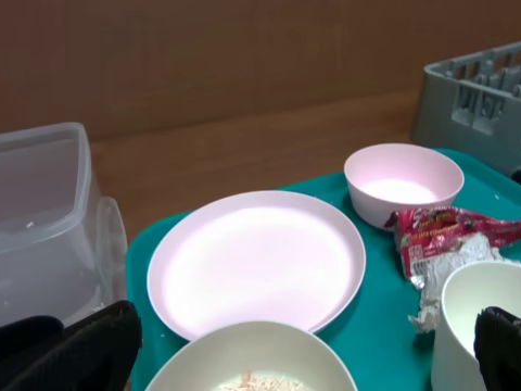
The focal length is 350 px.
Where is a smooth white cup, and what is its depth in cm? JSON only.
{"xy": [403, 177], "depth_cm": 41.4}
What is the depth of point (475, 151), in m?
0.444
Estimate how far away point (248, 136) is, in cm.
54.9
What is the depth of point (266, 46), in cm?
56.9
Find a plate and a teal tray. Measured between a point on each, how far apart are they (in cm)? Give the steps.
Plate: at (258, 260), depth ≈ 32.6 cm
Teal tray: at (379, 347), depth ≈ 25.8 cm
Difference in the image plane ≈ 11.1 cm
Depth difference = 32.6 − 25.8 = 6.8 cm
Distance = √(difference in the image plane² + depth difference²) = √(11.1² + 6.8²) = 13.0 cm
